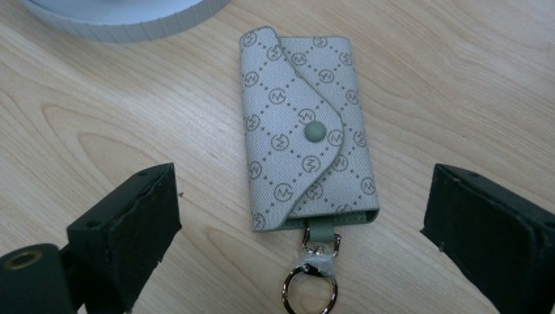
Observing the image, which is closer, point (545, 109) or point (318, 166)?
point (318, 166)

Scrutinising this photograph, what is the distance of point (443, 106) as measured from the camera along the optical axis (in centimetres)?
17.2

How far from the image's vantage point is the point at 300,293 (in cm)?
14.0

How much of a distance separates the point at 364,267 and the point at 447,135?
0.092 m

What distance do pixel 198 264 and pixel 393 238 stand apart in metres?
0.102

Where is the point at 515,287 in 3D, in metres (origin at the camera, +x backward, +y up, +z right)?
(-0.062, -0.029, 0.052)

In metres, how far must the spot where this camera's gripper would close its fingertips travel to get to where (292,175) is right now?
0.018

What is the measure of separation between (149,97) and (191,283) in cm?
10.4

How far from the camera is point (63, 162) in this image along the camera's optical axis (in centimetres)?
15.1

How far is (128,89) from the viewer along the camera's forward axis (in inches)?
6.46

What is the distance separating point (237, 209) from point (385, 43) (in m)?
0.139

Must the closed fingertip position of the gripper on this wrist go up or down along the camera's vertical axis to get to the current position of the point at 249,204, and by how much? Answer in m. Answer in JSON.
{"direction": "down", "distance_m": 0.019}

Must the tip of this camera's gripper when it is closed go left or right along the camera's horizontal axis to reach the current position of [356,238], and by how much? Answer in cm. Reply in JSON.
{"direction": "right", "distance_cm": 3.3}

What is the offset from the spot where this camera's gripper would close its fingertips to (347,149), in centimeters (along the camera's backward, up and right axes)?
(-2.7, 1.0, 2.6)

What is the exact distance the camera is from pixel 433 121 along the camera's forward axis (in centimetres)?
17.0

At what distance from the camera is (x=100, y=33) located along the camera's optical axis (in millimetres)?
164

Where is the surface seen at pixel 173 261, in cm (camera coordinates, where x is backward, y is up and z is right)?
(-14.2, -5.2, -5.2)

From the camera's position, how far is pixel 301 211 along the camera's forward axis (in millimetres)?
131

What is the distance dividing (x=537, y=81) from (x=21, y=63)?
315 millimetres

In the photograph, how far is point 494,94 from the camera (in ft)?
0.578

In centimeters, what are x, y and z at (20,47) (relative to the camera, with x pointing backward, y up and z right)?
(-16.7, 6.4, -15.2)

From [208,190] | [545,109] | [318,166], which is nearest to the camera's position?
[318,166]

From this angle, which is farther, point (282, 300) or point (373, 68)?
point (373, 68)

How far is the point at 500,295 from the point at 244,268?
106 mm

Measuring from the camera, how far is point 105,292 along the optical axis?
6.1cm

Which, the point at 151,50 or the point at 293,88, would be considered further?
the point at 151,50

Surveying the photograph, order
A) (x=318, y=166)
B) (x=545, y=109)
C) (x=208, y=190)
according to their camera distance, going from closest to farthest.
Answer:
1. (x=318, y=166)
2. (x=208, y=190)
3. (x=545, y=109)
